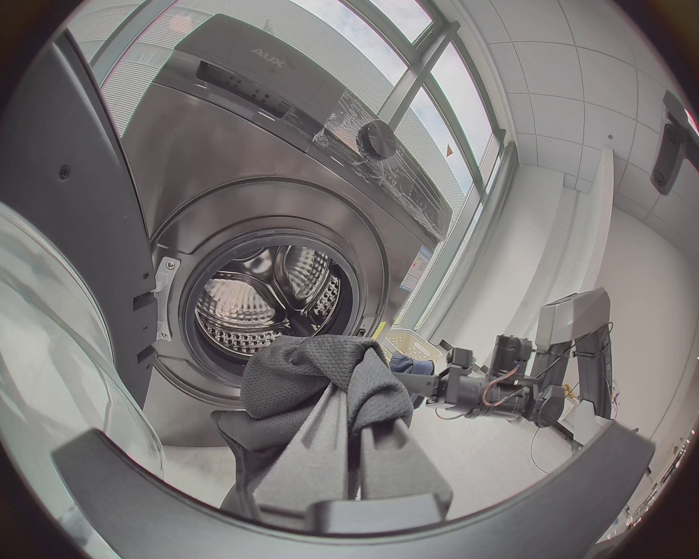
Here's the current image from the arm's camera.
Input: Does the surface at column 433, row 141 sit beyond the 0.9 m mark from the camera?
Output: Yes
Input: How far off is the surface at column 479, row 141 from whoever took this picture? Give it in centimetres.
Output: It's roughly 156.8 cm from the lens.
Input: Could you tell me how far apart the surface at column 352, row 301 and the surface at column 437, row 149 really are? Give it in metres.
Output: roughly 1.645 m
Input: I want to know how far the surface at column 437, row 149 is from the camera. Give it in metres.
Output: 1.307 m, roughly.
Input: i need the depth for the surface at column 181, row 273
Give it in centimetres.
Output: It's about 19.1 cm away.
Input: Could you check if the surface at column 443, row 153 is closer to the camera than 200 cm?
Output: Yes
